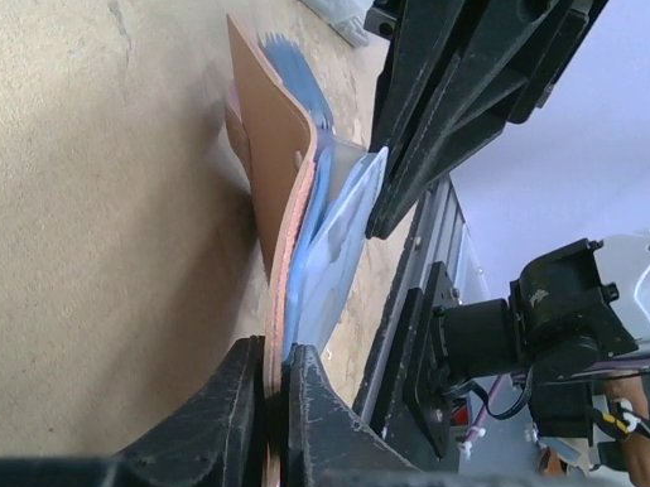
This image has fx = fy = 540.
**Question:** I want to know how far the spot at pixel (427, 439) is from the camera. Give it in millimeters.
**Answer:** 399 millimeters, roughly.

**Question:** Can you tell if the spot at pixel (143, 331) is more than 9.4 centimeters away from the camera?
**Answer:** yes

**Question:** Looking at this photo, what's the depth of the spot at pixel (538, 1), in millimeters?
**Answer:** Looks like 160 millimeters.

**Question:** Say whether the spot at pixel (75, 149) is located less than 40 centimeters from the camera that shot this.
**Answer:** yes

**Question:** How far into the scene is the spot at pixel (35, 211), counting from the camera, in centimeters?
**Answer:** I'd say 15.7 centimeters.

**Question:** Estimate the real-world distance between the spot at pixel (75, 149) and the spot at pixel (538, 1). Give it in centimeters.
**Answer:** It's about 15.0 centimeters.

